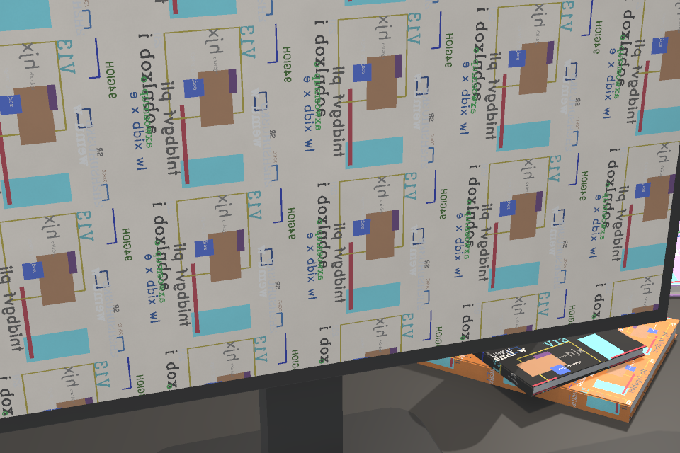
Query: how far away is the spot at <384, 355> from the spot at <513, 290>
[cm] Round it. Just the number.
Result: 10
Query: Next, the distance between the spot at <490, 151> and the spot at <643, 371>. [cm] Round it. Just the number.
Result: 31
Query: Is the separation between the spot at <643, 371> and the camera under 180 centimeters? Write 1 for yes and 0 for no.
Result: 1
